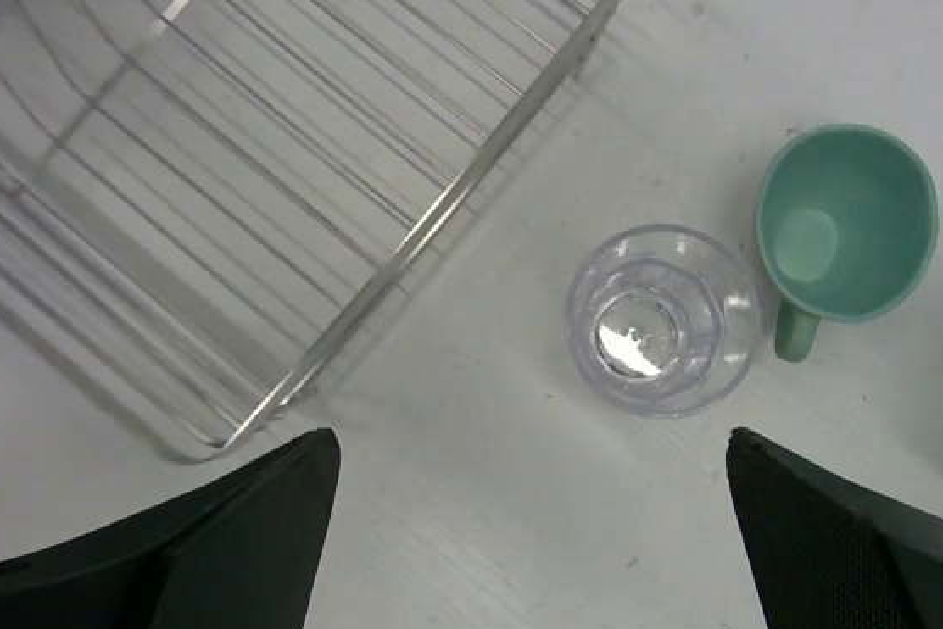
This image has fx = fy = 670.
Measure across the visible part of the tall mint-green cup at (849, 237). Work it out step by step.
Physical span ≈ 9.4 cm
Edge pixels: (831, 126), (863, 321)
Span in pixels = √((863 - 831)² + (321 - 126)²) = 198 px
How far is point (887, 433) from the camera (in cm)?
36.4
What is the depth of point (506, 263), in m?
0.37
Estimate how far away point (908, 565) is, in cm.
7.6
